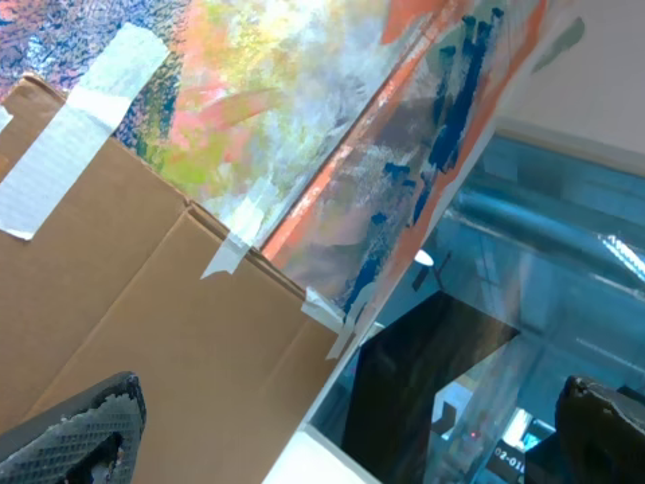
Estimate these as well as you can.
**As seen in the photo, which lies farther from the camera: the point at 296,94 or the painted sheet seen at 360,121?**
The painted sheet seen at 360,121.

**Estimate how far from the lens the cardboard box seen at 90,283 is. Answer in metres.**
0.482 metres.

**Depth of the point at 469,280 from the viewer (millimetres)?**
1032 millimetres.

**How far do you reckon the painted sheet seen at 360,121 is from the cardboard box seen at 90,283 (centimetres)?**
46.2 centimetres.

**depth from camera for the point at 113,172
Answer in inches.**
17.9 inches.

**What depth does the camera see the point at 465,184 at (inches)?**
45.3 inches.

